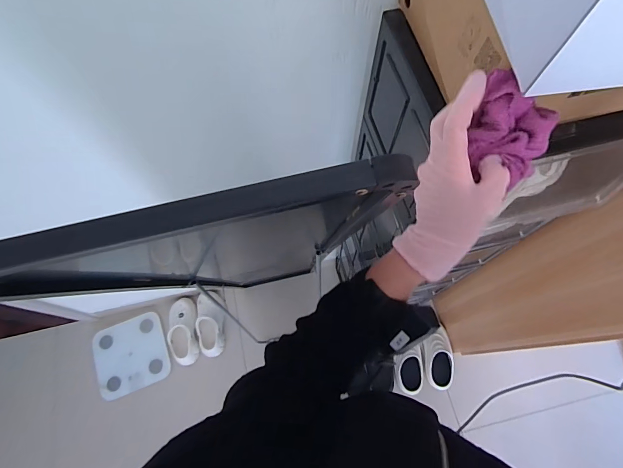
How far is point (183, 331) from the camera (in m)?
1.371
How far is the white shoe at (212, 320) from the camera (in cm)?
143.8
